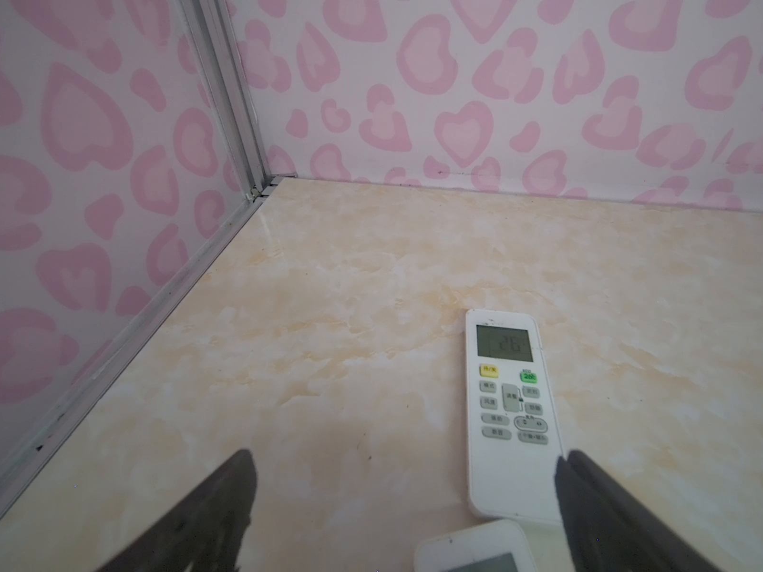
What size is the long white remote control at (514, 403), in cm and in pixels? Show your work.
Real size ≈ 12.7 cm
Edge pixels: (513, 312), (516, 519)
Apparent size = sqrt((516 - 513)^2 + (519 - 312)^2) = 207 px
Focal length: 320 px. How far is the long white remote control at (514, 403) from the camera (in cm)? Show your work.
Distance = focal length * real size / apparent size = 320 * 12.7 / 207 = 19.6 cm
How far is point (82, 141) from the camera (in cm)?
26.2
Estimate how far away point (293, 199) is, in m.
0.398
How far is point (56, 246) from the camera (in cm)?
25.0
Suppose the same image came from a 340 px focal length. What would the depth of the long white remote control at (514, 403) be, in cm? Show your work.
Distance = focal length * real size / apparent size = 340 * 12.7 / 207 = 20.9 cm
